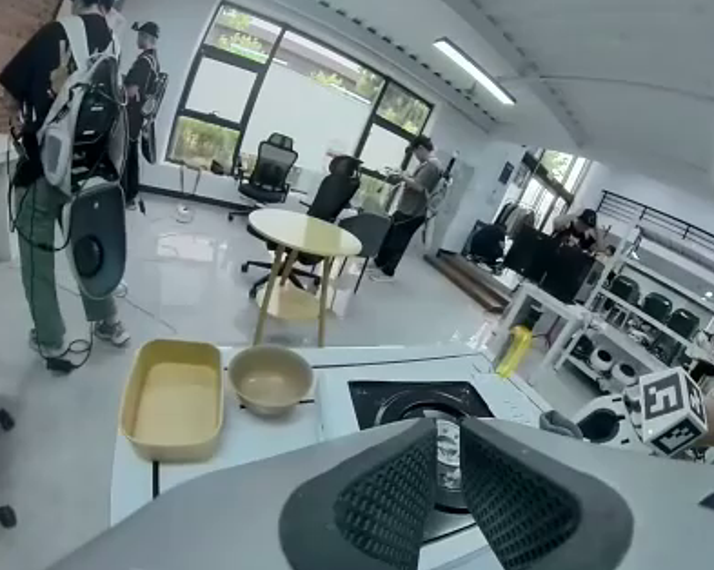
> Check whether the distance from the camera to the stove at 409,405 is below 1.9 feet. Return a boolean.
true
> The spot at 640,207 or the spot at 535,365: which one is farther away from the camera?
the spot at 640,207
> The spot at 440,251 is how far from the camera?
about 17.0 feet
